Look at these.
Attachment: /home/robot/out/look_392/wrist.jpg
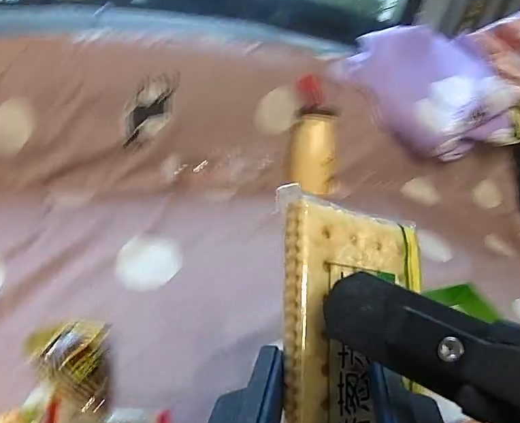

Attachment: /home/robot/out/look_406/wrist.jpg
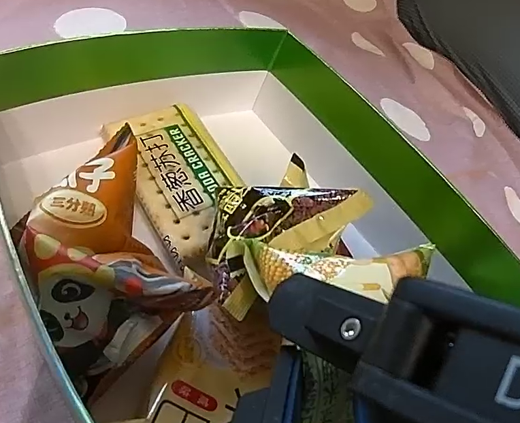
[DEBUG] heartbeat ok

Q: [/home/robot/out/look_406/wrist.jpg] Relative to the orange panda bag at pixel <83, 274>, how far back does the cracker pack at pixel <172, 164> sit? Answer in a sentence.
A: The cracker pack at pixel <172, 164> is farther by 0.095 metres.
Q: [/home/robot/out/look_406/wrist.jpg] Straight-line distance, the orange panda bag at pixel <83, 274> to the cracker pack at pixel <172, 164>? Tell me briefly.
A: approx 0.105 metres
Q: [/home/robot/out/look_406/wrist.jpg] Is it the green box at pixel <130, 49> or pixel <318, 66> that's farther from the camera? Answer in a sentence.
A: My answer is pixel <318, 66>.
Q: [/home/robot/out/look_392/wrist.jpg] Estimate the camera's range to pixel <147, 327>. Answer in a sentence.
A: I'd estimate 0.352 metres.
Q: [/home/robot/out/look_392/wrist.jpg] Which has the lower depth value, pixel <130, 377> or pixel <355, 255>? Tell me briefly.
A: Looks like pixel <355, 255>.
